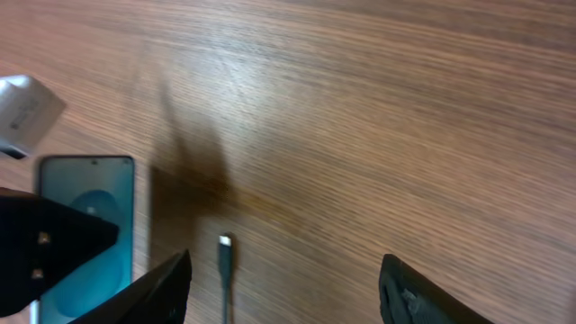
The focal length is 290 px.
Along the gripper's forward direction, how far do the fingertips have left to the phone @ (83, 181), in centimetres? 10.8 centimeters
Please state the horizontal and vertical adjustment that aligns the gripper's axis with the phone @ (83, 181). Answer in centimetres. 14.4 centimeters to the left; 2.7 centimeters down
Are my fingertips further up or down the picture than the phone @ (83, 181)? down
